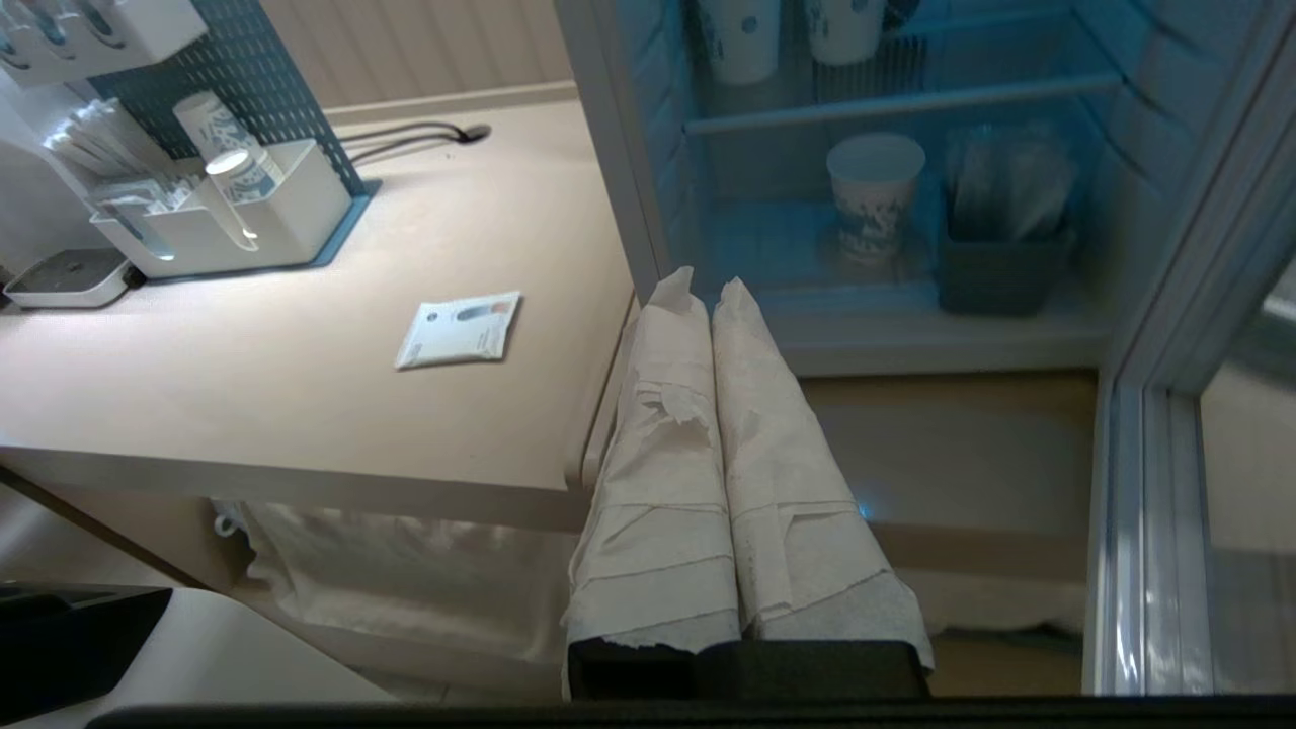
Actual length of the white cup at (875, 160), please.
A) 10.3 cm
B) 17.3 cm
A
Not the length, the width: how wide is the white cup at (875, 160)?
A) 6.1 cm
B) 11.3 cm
A
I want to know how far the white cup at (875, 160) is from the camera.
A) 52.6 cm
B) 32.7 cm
A
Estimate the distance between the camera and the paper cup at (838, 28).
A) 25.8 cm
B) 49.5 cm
B
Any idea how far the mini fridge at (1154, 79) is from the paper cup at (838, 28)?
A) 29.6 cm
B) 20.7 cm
B
